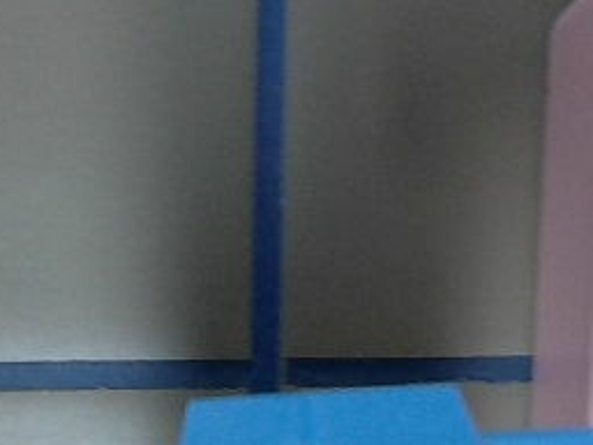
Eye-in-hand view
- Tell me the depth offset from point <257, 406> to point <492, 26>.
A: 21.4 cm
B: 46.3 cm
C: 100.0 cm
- A
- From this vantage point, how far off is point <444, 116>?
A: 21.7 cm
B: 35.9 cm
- B
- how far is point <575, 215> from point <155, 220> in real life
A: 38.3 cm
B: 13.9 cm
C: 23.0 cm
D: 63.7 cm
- B
